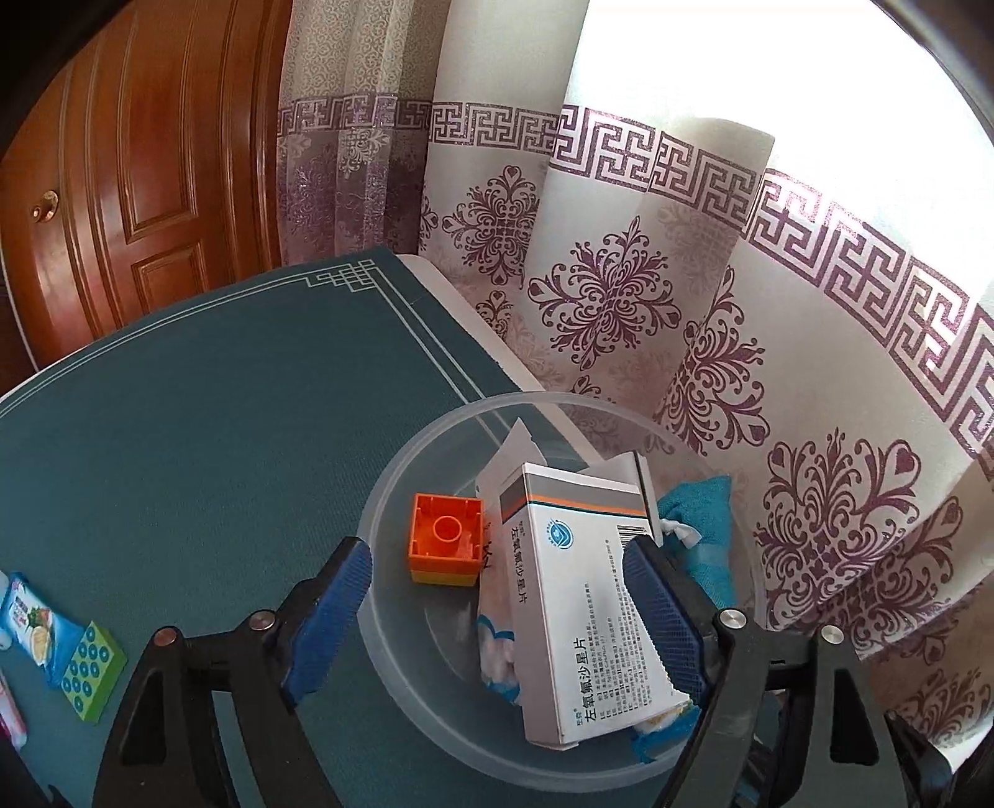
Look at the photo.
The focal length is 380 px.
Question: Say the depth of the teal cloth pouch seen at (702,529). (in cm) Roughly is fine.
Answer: 19 cm.

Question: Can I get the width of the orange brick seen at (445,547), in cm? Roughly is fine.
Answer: 3 cm.

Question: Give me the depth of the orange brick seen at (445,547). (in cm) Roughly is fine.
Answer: 16 cm.

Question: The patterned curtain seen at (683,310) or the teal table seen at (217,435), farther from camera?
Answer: The patterned curtain.

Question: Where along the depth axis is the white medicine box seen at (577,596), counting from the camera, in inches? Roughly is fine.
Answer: 5 in.

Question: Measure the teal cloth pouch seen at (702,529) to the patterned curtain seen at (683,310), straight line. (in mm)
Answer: 183 mm.

